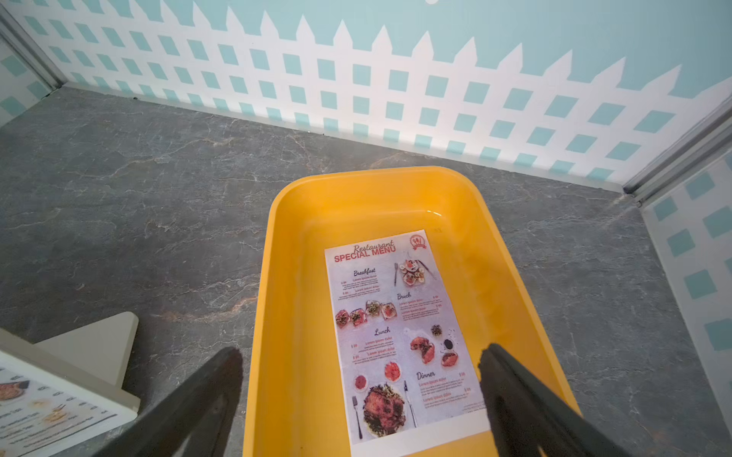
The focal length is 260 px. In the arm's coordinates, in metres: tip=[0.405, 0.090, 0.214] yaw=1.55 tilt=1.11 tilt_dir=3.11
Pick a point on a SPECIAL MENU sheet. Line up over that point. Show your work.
SPECIAL MENU sheet: at (395, 336)
Where the gripper would land: (358, 405)
Gap right in the picture ≈ 0.042 m
Gap up in the picture ≈ 0.061 m
Picture right, in the arm's axes = (cos(yaw), sin(yaw)) = (cos(1.55), sin(1.55)) = (0.021, 1.000)
Picture up, in the arm's axes = (-sin(yaw), cos(yaw)) = (-1.000, 0.021)
Move = gap right × picture right + gap up × picture up = 0.042 × (0.021, 1.000) + 0.061 × (-1.000, 0.021) = (-0.060, 0.043) m
New position = tip + move = (0.405, 0.090) + (-0.060, 0.043) = (0.345, 0.133) m
Distance to move = √((-0.060)² + 0.043²) = 0.074 m
Lined up already (within 0.02 m)? 0.074 ≥ 0.02, so no
